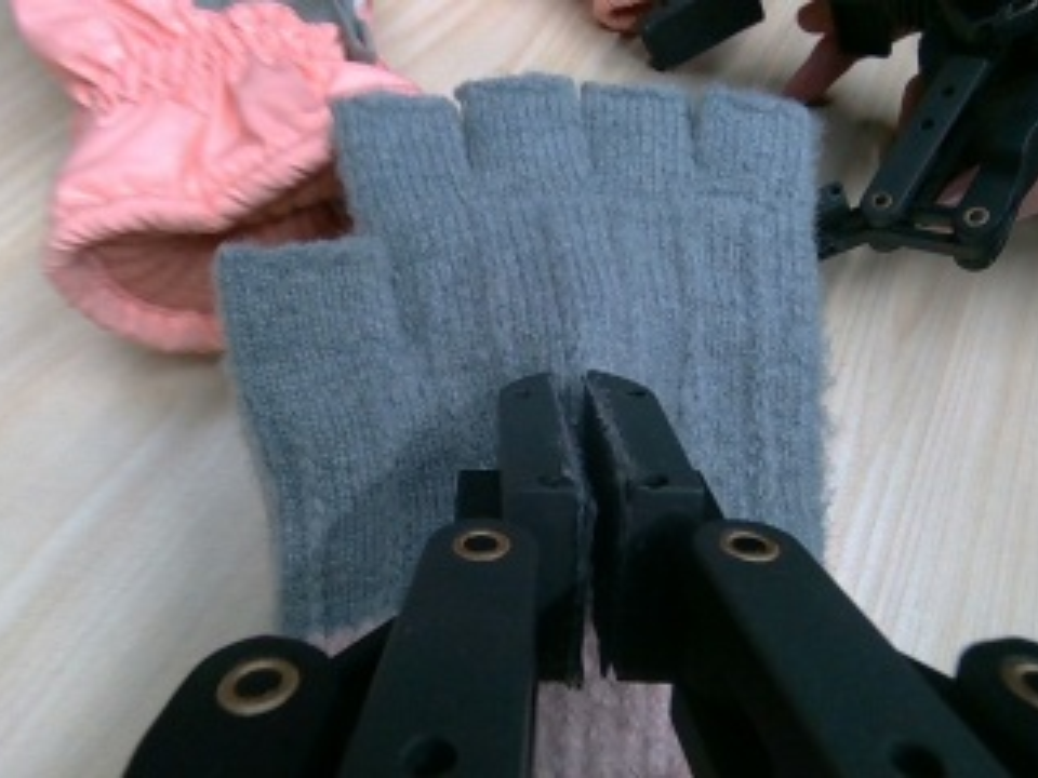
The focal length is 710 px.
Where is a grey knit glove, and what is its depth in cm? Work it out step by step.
Location: (582, 241)
Edge pixels: (242, 386), (817, 285)
Size in the image = √((817 - 242)² + (386 - 285)²) = 584 px
Physical size ≈ 10.5 cm
Depth = focal length · physical size / size in the image = 710 · 10.5 / 584 = 12.8 cm
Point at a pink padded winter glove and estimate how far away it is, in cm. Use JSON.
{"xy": [202, 89], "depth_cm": 15.4}
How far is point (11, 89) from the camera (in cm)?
19.5
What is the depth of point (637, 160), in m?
0.14
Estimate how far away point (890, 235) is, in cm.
18.9
